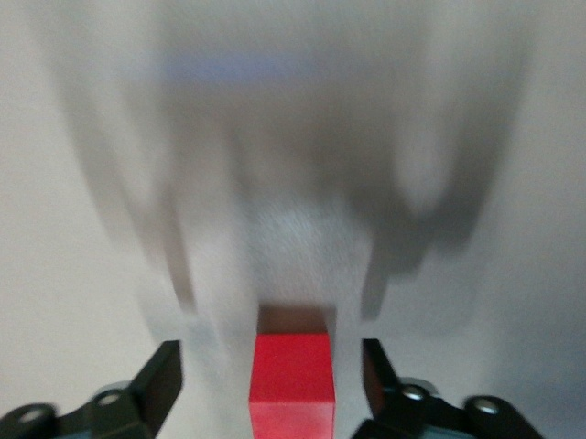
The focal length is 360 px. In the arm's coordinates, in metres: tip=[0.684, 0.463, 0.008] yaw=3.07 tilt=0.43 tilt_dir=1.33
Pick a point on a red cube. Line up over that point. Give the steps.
Red cube: pixel (291, 401)
Where the gripper would land: (271, 349)
Offset right in the picture ≈ 0.012 m
Offset up in the picture ≈ 0.007 m (as if seen from straight overhead; perspective puts the point's pixel below the landing spot)
Picture right, in the arm's axes = (cos(yaw), sin(yaw)) = (cos(3.07), sin(3.07)) = (-0.997, 0.072)
Picture up, in the arm's axes = (-sin(yaw), cos(yaw)) = (-0.072, -0.997)
Move = offset right · picture right + offset up · picture up = 0.012 · (-0.997, 0.072) + 0.007 · (-0.072, -0.997) = (-0.012, -0.006) m
New position = tip + move = (0.684, 0.463) + (-0.012, -0.006) = (0.672, 0.457) m
Length of the move = √((-0.012)² + (-0.006)²) = 0.013 m
Lined up to begin with (within 0.02 m)? 0.013 < 0.02, so yes
